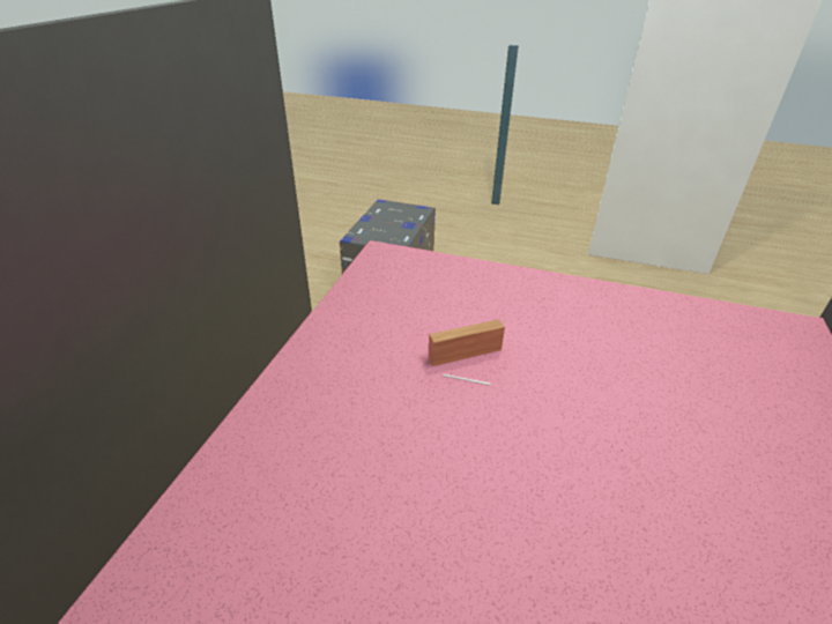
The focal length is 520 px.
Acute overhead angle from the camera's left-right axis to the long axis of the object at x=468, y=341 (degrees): 20
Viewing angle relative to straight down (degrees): 53
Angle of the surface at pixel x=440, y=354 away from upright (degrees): 0
